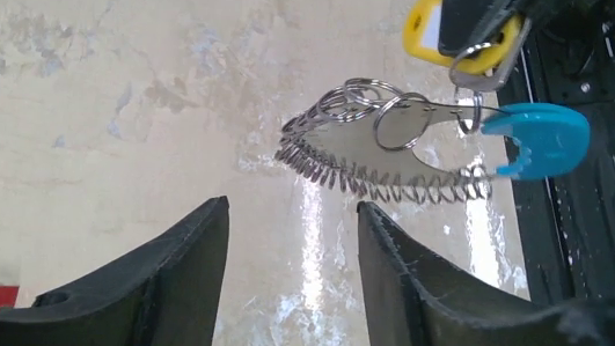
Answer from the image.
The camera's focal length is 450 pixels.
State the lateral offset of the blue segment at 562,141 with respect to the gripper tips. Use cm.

Maybe 9.0 centimetres right.

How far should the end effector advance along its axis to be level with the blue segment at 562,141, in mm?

16 millimetres ahead.

